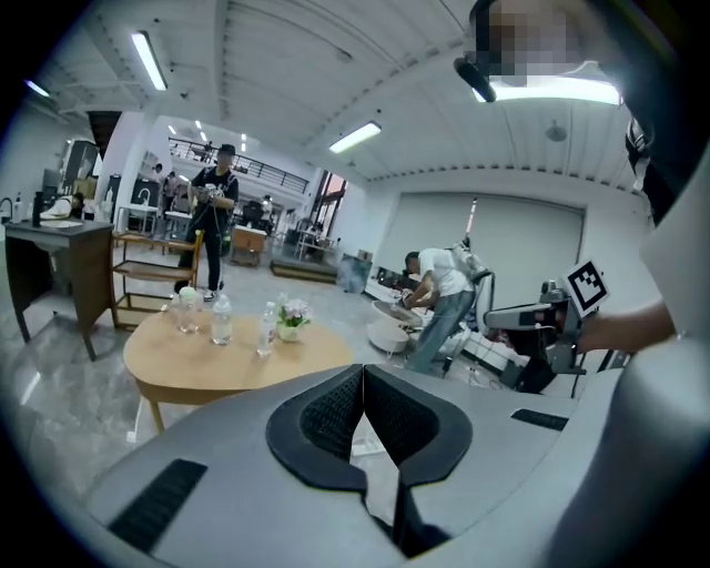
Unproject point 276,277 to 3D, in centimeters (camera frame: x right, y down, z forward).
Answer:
(-156.3, -12.7, 299.1)

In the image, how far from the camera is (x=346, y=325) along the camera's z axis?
2.137 metres

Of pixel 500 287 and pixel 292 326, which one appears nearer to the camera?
pixel 292 326

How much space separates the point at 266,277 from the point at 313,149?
2869 millimetres

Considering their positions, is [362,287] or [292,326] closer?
[292,326]

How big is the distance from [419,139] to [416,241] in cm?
182.9

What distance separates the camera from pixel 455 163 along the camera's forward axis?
7.372 feet

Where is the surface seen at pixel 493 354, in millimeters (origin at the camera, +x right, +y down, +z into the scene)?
(1861, 977, 1892)

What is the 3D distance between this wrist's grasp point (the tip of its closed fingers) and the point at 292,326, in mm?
716

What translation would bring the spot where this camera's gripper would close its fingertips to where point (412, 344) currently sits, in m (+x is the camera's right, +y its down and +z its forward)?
(0.615, 0.660, 1.783)

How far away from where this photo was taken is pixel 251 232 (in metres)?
2.818

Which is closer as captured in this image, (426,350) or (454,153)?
(426,350)

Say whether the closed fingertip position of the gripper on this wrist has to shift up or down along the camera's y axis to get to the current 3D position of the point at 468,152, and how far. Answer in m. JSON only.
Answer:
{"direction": "up", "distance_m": 2.020}

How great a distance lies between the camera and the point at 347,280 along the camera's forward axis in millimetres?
3647

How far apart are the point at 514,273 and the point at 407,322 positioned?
6.277 feet

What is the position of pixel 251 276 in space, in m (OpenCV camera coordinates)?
(-1.864, -0.135, 2.609)

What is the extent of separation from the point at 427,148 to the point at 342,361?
10.275ft

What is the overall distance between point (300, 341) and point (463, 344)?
1940 millimetres

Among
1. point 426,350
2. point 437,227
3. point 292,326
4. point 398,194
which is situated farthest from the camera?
point 398,194

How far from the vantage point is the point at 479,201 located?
233.0cm

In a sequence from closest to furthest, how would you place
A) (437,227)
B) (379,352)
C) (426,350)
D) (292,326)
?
1. (292,326)
2. (426,350)
3. (379,352)
4. (437,227)

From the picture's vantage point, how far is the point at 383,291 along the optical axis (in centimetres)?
357.5

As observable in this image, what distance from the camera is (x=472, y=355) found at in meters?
2.108

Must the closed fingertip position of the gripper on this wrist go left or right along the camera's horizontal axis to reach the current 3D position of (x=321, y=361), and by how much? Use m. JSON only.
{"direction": "left", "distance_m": 0.178}

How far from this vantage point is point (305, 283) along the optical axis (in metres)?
3.275

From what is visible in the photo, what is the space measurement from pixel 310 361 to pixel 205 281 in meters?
2.214

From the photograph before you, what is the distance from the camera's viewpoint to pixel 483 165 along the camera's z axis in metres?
1.984
